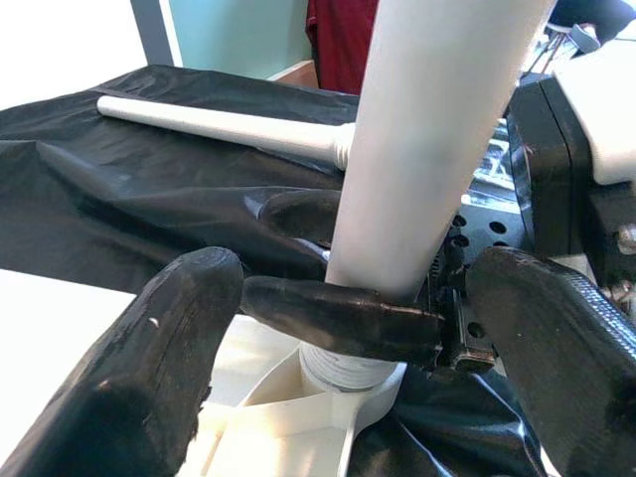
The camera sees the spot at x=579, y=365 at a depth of 6.3 cm.
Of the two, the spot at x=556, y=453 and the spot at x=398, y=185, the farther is the spot at x=398, y=185.
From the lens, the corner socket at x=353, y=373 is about 18.7 cm away.
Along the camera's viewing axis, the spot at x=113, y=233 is 31.8 cm out.
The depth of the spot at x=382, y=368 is 18.9 cm.
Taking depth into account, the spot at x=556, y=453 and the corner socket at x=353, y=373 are 12.4 cm apart.
